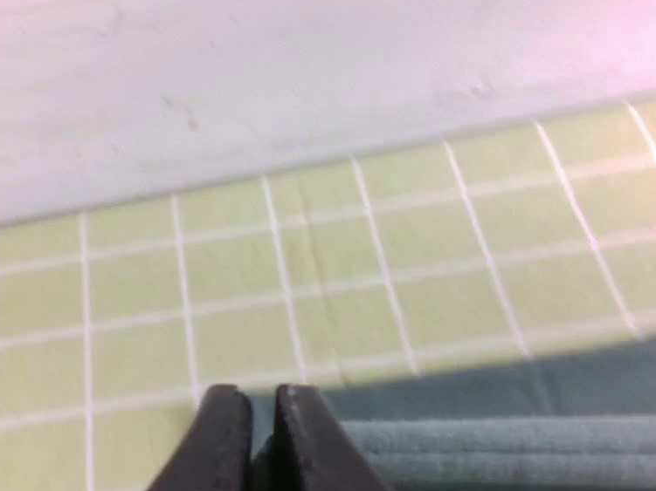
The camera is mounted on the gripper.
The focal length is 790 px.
How far away from the viewer does the surface at (649, 339) sit?
Answer: 356 mm
What's the range from the camera to the surface at (418, 12)?
Answer: 343 mm
How far away from the viewer does the surface at (136, 139) sit?
Answer: 367 mm
i need the depth for the surface at (179, 294)
Answer: 376 mm
